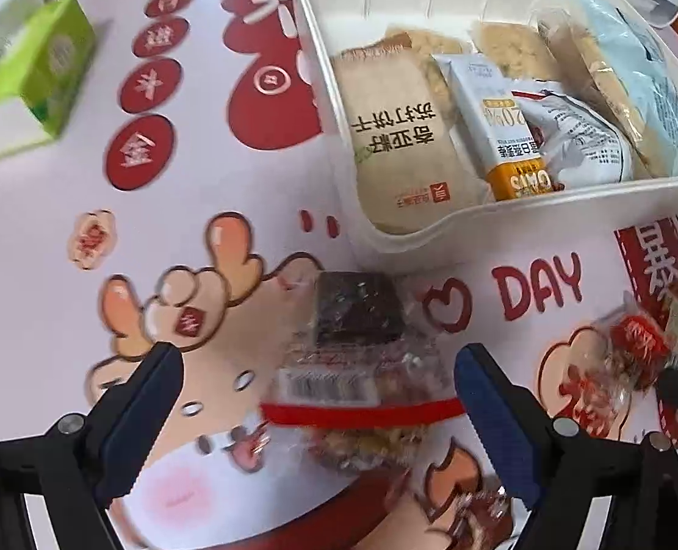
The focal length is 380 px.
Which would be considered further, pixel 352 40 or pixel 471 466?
pixel 352 40

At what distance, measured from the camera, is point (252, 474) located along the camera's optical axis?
0.543 feet

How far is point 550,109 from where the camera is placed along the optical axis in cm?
19.0

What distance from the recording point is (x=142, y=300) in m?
0.189

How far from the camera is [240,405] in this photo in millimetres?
176

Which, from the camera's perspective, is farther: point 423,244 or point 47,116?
point 47,116

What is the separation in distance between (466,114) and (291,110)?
11.5 centimetres

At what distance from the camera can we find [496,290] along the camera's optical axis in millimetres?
202

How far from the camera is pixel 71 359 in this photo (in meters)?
0.174

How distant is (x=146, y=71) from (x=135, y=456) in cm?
28.9

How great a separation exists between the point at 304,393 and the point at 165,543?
129mm

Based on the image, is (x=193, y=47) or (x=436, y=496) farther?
(x=193, y=47)

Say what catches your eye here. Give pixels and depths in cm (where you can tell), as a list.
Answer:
- green tissue box [24, 77]: 16.4 cm
- small dark red wrapper [475, 541]: 15.8 cm
- white bin [549, 214]
- red band [353, 416]

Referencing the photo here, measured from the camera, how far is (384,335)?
0.528 feet

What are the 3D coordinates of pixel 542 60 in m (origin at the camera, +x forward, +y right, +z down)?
(0.231, 0.166, -0.166)

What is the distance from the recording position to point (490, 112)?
0.615 feet

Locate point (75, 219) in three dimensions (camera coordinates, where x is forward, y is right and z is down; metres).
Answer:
(0.200, -0.172, -0.033)

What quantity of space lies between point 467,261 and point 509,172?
55mm
